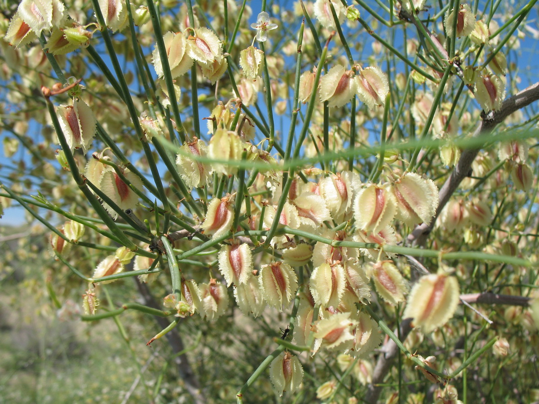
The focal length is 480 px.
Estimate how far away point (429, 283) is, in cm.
11.9
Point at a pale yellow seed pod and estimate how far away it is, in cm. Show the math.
Pixel: (432, 301)
Edges: (414, 326), (450, 276)
Size in the image = sqrt((450 - 414)^2 + (326 - 276)^2) = 62 px
Actual size: about 1.5 cm
Distance = focal length * actual size / size in the image = 480 * 1.5 / 62 = 11.6 cm
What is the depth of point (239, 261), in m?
0.159
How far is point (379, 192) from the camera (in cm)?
15.0
